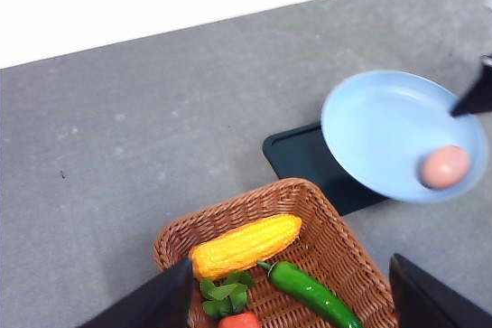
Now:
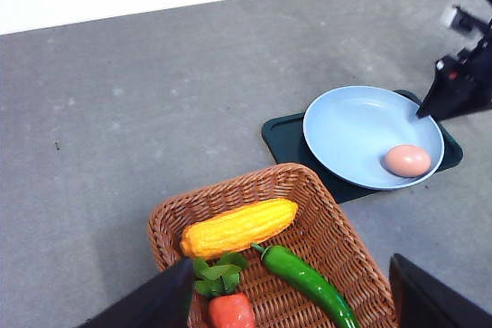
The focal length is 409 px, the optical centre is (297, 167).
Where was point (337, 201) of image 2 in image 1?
[340, 214]
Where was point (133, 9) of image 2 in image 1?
[131, 35]
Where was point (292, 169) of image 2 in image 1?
[294, 184]
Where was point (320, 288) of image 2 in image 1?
[327, 302]
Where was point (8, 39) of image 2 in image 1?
[10, 71]
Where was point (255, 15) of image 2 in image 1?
[250, 33]
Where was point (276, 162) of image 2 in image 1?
[279, 177]
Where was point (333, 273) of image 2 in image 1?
[341, 286]
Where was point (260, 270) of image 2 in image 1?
[267, 287]
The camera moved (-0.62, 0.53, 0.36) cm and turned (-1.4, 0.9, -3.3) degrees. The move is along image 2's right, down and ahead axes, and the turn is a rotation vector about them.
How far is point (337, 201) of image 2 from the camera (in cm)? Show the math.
Same point in image 1: (340, 214)
Lens distortion: small
With the camera's turn undone = (340, 214) rotated by (1.4, -0.9, 3.3) degrees = (331, 206)
Shift in x = 331 - 337 = -6 px, too small to triangulate
Depth ≈ 53.9 cm
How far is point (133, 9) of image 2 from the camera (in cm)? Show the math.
Same point in image 1: (131, 35)
Lens distortion: small
With the camera's turn undone = (131, 35) rotated by (1.4, -0.9, 3.3) degrees = (130, 13)
Shift in y = 13 - 9 = 4 px, too small to triangulate
Depth ≈ 75.3 cm
